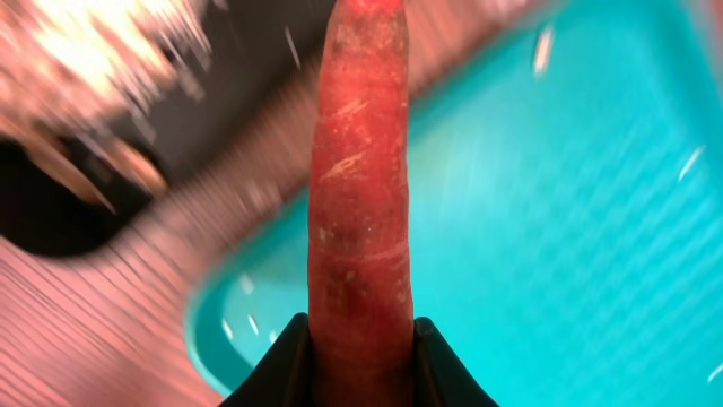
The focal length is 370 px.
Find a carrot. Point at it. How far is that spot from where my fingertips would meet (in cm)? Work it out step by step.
Where the fingertips would meet: at (359, 334), depth ≈ 9.5 cm
Carrot: at (359, 287), depth ≈ 7.8 cm
Ahead = object depth - fingertip depth = 7.8 - 9.5 = -1.7 cm
Right of the fingertips ≈ 0.0 cm
Down from the fingertips ≈ -1.6 cm
Total distance = sqrt(ahead^2 + right^2 + down^2) = sqrt((-1.7)^2 + 0.0^2 + (-1.6)^2) = 2.3 cm
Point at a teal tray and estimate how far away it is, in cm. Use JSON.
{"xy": [566, 158], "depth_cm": 19.6}
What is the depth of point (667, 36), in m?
0.18
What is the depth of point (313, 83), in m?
0.17
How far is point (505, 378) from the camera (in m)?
0.23
